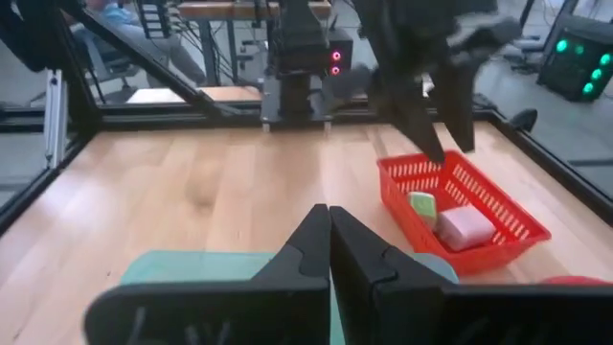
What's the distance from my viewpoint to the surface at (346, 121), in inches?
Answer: Close to 22.9 in.
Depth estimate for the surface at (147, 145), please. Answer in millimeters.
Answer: About 515 mm.
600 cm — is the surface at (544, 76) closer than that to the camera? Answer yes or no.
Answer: Yes.
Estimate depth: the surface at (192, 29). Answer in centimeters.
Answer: Roughly 175.9 cm from the viewpoint.
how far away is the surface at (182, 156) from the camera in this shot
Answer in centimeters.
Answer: Its depth is about 48.8 cm.
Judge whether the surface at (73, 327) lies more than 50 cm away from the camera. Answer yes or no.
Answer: No.
